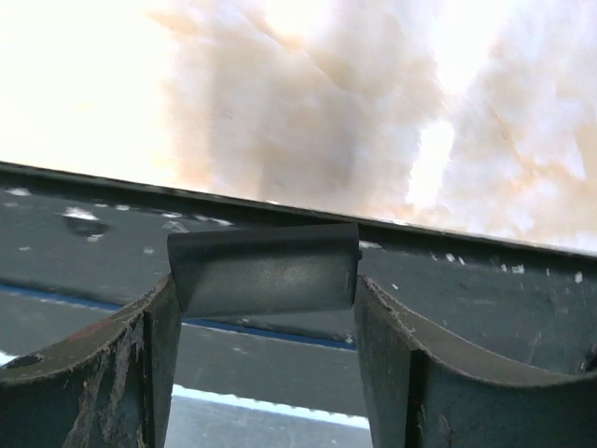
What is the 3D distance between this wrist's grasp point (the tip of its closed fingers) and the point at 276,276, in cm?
0.9

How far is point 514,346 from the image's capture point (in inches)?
7.83

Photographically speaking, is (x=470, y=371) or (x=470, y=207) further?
(x=470, y=207)

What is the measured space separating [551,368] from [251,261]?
6.54 inches

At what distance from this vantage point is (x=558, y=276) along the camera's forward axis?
0.584 feet

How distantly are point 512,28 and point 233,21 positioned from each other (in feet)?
0.300

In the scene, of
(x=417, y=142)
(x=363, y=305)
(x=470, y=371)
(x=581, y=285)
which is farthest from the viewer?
(x=581, y=285)

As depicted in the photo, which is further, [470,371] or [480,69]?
[480,69]

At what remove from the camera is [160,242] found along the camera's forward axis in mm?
185

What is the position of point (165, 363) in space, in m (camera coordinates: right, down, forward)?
(-0.037, 0.039, 0.111)

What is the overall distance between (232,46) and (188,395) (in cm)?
19.4

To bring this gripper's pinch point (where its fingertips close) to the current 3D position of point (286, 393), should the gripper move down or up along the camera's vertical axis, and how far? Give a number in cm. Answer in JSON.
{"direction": "down", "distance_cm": 7.4}

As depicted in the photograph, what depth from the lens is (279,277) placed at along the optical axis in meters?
0.141

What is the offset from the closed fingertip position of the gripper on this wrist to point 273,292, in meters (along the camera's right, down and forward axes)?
(0.002, 0.003, -0.004)

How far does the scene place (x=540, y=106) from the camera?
14.4 centimetres

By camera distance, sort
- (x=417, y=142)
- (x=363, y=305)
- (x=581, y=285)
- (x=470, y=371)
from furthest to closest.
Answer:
(x=581, y=285) > (x=417, y=142) > (x=363, y=305) > (x=470, y=371)

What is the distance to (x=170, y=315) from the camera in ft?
0.388

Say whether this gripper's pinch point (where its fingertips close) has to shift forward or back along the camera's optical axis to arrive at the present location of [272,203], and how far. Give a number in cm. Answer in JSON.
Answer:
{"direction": "forward", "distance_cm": 2.4}

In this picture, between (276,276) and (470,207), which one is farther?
(470,207)

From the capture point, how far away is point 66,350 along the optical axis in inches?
3.08

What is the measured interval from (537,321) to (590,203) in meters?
0.061

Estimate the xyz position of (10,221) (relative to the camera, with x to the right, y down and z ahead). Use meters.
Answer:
(-0.138, -0.001, 0.186)

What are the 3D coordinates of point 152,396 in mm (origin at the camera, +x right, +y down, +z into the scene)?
(-36, 43, 98)

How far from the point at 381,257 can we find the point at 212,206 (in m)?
0.078

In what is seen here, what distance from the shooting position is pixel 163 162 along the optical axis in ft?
0.548

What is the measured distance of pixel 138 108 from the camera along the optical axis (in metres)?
0.156

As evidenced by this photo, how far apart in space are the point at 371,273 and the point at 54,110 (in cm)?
15.1
